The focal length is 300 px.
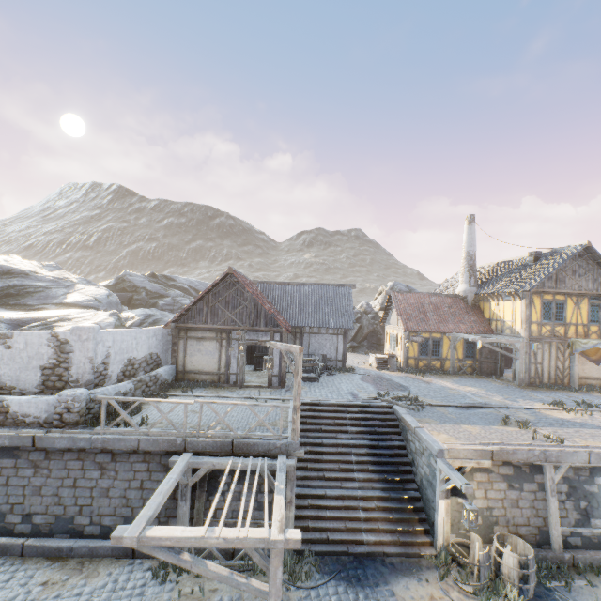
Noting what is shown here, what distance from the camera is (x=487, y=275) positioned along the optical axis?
2436cm

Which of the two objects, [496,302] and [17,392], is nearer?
[17,392]

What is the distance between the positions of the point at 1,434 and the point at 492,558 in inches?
589

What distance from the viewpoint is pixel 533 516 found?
9.52m

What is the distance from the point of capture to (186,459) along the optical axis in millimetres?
8492

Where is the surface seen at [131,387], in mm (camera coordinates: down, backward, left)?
(3518, -12172, 6828)

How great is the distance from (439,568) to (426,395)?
7.63 metres

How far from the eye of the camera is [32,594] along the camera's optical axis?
7.56 meters

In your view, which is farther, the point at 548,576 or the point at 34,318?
the point at 34,318

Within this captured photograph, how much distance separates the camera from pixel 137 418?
10773 millimetres

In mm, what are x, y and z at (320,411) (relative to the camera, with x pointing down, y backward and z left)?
(4901, -13234, -889)

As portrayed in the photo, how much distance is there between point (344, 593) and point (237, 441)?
190 inches

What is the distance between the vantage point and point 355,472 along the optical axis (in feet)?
36.8

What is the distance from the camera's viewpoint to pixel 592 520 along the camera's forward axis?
957cm

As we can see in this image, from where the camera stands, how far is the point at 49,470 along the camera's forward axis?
9203 mm

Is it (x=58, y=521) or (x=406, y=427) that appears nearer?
(x=58, y=521)

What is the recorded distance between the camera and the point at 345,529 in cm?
971

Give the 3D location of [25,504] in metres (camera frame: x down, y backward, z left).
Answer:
(6.12, -9.01, 8.23)

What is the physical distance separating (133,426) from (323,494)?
6697mm

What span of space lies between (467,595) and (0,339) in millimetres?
16460

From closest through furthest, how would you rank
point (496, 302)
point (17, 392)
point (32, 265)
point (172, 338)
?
point (17, 392) → point (172, 338) → point (496, 302) → point (32, 265)

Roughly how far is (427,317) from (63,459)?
2134 cm

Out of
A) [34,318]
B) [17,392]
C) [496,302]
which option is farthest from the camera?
[496,302]
